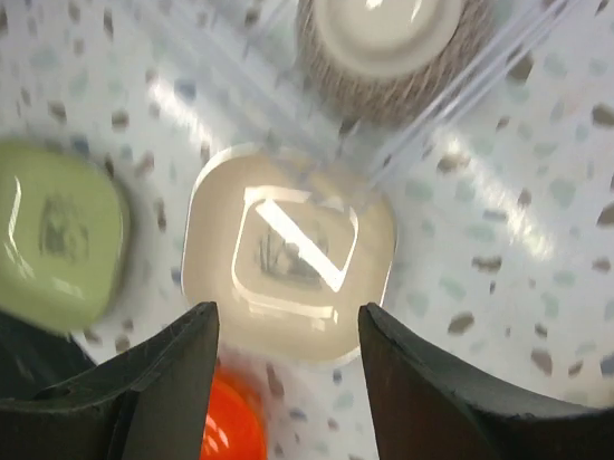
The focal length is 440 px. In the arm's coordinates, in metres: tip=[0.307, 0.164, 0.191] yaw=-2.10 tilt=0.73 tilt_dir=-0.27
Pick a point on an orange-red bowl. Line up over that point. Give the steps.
Orange-red bowl: pixel (232, 458)
Spot straight below the gripper: (344, 240)
Error right in the image: about -0.082 m
Error up in the image: about -0.172 m
Image right, in the arm's axes = (cos(yaw), sin(yaw)) = (cos(-2.10), sin(-2.10)) = (-0.505, -0.863)
Image up, in the arm's axes = (-sin(yaw), cos(yaw)) = (0.863, -0.505)
Move = error right * image right + error up * image up = -0.082 * (-0.505, -0.863) + (-0.172) * (0.863, -0.505) = (-0.107, 0.158) m
Target = tip + move = (0.307, 0.164) + (-0.107, 0.158) = (0.200, 0.322) m
Distance to move = sqrt((-0.107)^2 + 0.158^2) = 0.191 m
Lined up before the move (within 0.02 m)? 0.191 >= 0.02, so no
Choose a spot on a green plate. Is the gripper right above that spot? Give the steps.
Green plate: pixel (44, 218)
Spot straight below the gripper: (344, 240)
Error right in the image: about -0.256 m
Error up in the image: about 0.012 m
Image right, in the arm's axes = (cos(yaw), sin(yaw)) = (cos(-2.10), sin(-2.10)) = (-0.505, -0.863)
Image up, in the arm's axes = (-sin(yaw), cos(yaw)) = (0.863, -0.505)
Move = error right * image right + error up * image up = -0.256 * (-0.505, -0.863) + 0.012 * (0.863, -0.505) = (0.140, 0.215) m
Target = tip + move = (0.307, 0.164) + (0.140, 0.215) = (0.447, 0.379) m
Distance to move = sqrt(0.140^2 + 0.215^2) = 0.257 m
Lined up (within 0.02 m)? 0.257 >= 0.02, so no
